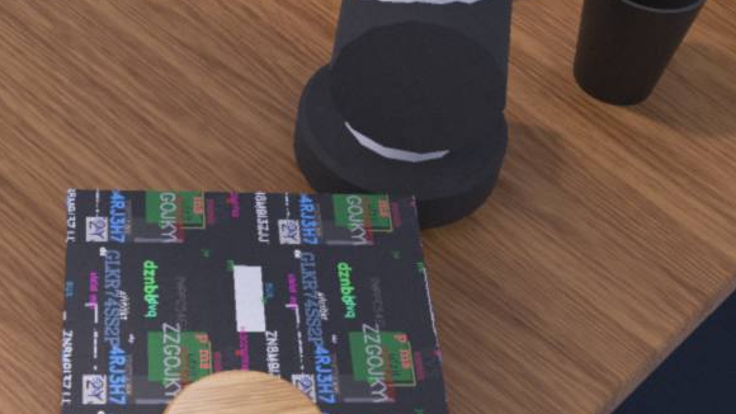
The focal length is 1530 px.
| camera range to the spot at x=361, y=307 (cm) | 80.2 |
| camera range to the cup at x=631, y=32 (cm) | 96.2 |
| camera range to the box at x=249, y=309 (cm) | 79.1 |
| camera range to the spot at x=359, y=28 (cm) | 82.5 |
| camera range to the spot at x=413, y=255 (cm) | 83.2 |
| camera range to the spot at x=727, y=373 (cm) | 149.8 |
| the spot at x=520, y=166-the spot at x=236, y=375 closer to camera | spot at x=236, y=375 |
